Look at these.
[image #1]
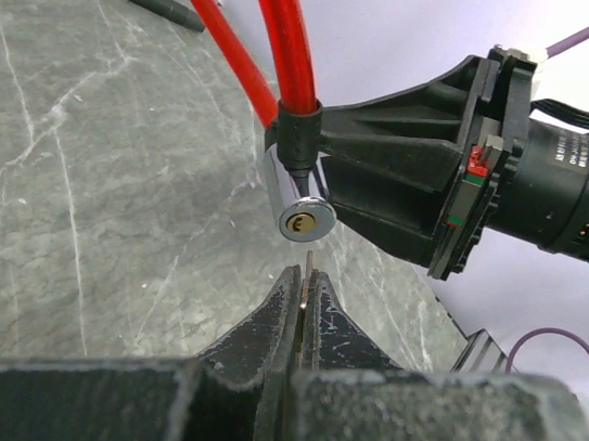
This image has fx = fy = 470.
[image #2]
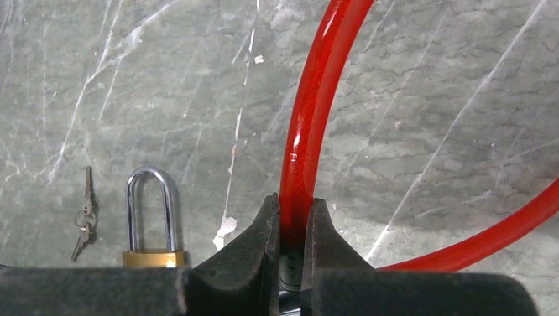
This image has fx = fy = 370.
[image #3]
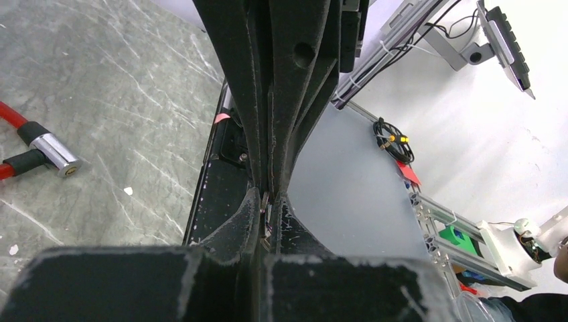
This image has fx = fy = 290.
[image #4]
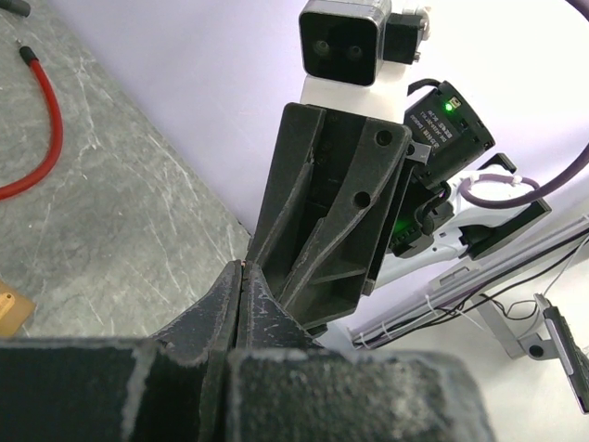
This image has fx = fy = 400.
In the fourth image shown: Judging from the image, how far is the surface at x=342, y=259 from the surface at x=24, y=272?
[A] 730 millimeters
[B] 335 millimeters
B

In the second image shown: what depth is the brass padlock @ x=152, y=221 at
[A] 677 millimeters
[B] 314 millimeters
B

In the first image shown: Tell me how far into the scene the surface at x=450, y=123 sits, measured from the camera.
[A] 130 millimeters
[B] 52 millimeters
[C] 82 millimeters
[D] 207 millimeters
D

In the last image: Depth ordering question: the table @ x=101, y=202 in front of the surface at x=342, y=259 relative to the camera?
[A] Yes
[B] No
B

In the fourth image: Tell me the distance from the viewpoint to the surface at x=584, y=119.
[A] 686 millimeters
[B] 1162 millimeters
A

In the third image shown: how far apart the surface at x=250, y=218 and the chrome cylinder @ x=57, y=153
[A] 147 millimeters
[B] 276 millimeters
B

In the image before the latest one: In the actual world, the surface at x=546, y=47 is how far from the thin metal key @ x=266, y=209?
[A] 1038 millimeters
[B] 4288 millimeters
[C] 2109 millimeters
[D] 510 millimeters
A

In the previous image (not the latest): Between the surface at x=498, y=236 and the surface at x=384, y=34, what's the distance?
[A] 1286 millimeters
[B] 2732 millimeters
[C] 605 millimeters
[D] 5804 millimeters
C

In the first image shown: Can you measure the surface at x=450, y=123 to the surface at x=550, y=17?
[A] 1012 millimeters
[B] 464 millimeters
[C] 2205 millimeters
B

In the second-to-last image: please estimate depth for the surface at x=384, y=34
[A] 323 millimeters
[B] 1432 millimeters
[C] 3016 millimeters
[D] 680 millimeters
D

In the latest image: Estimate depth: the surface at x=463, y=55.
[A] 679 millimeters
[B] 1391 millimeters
A

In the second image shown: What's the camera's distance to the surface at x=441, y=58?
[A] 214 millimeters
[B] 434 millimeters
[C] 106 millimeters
A

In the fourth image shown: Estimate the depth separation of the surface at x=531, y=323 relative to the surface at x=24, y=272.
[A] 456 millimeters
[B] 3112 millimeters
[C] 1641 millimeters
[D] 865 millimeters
A

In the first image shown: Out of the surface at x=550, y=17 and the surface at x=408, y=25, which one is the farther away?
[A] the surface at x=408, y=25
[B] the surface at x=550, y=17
A

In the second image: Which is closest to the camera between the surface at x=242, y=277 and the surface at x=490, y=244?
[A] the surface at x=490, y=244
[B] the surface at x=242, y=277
B

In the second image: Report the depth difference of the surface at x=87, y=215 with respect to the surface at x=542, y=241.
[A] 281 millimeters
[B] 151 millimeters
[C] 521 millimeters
B

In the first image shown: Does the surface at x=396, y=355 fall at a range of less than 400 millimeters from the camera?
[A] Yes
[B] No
B

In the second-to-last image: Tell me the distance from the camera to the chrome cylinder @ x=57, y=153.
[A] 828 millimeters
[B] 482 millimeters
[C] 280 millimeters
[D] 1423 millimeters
C

